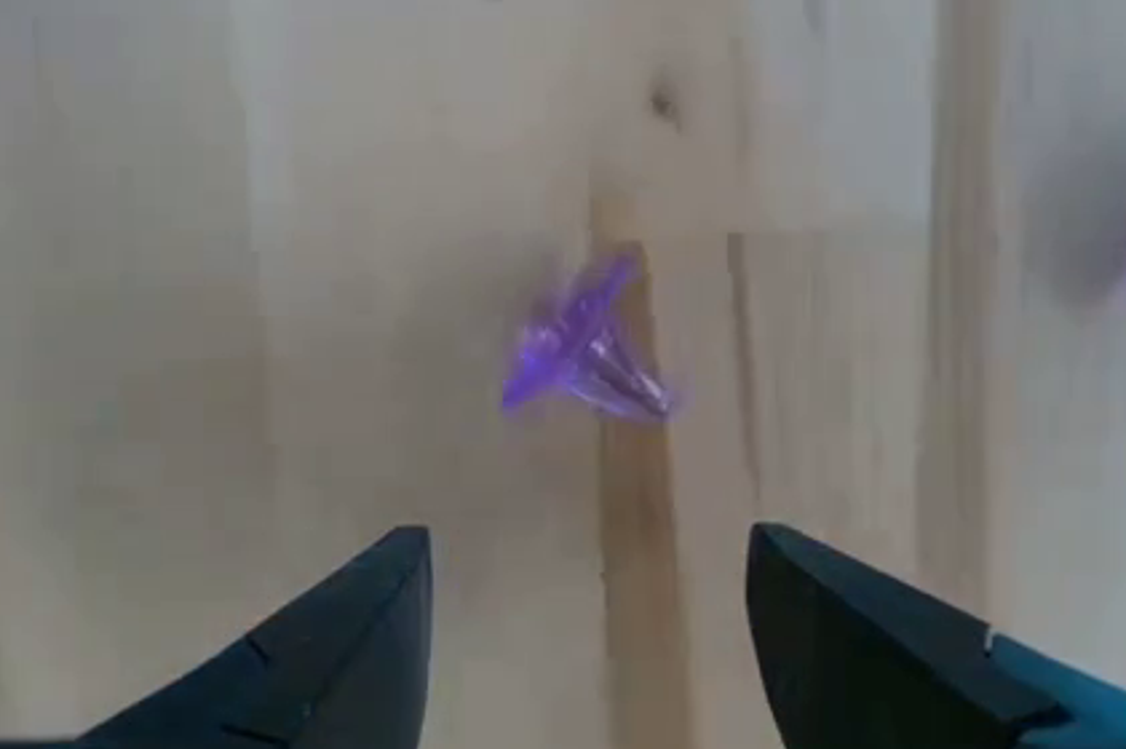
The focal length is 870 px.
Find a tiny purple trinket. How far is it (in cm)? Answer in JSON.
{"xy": [571, 354], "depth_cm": 11.7}
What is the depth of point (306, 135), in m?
0.112
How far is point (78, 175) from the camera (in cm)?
11.4
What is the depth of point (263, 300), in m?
0.116
